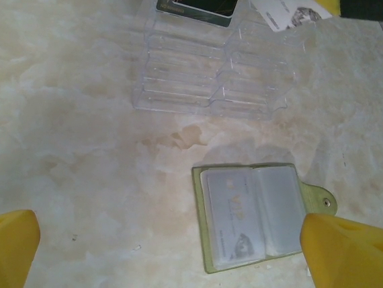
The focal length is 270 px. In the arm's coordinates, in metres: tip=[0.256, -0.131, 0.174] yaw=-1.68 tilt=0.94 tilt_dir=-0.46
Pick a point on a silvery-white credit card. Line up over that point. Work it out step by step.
Silvery-white credit card: at (278, 0)
Spot straight below the gripper: (89, 234)
Offset right in the picture: about 0.108 m
Offset up in the picture: about 0.180 m
Picture right, in the arm's axes = (cos(yaw), sin(yaw)) = (cos(-1.68), sin(-1.68)) = (-0.109, -0.994)
Picture up, in the arm's axes = (-sin(yaw), cos(yaw)) = (0.994, -0.109)
Move = offset right * picture right + offset up * picture up = 0.108 * (-0.109, -0.994) + 0.180 * (0.994, -0.109) = (0.167, -0.127) m
New position = tip + move = (0.256, -0.131) + (0.167, -0.127) = (0.423, -0.258) m
Distance to move = sqrt(0.167^2 + (-0.127)^2) = 0.210 m
Lined up already (within 0.02 m)? 0.210 >= 0.02, so no
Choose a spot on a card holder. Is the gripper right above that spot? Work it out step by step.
Card holder: at (263, 215)
Spot straight below the gripper: (89, 234)
Offset right in the picture: about 0.185 m
Offset up in the picture: about 0.021 m
Picture right, in the arm's axes = (cos(yaw), sin(yaw)) = (cos(-1.68), sin(-1.68)) = (-0.109, -0.994)
Picture up, in the arm's axes = (-sin(yaw), cos(yaw)) = (0.994, -0.109)
Move = offset right * picture right + offset up * picture up = 0.185 * (-0.109, -0.994) + 0.021 * (0.994, -0.109) = (0.001, -0.186) m
New position = tip + move = (0.256, -0.131) + (0.001, -0.186) = (0.257, -0.317) m
Distance to move = sqrt(0.001^2 + (-0.186)^2) = 0.186 m
Lined up (within 0.02 m)? 0.186 >= 0.02, so no
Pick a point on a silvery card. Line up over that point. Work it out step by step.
Silvery card: at (229, 217)
Spot straight below the gripper: (89, 234)
Offset right in the picture: about 0.140 m
Offset up in the picture: about 0.017 m
Picture right, in the arm's axes = (cos(yaw), sin(yaw)) = (cos(-1.68), sin(-1.68)) = (-0.109, -0.994)
Picture up, in the arm's axes = (-sin(yaw), cos(yaw)) = (0.994, -0.109)
Move = offset right * picture right + offset up * picture up = 0.140 * (-0.109, -0.994) + 0.017 * (0.994, -0.109) = (0.002, -0.141) m
New position = tip + move = (0.256, -0.131) + (0.002, -0.141) = (0.258, -0.272) m
Distance to move = sqrt(0.002^2 + (-0.141)^2) = 0.141 m
Lined up already (within 0.02 m)? 0.141 >= 0.02, so no
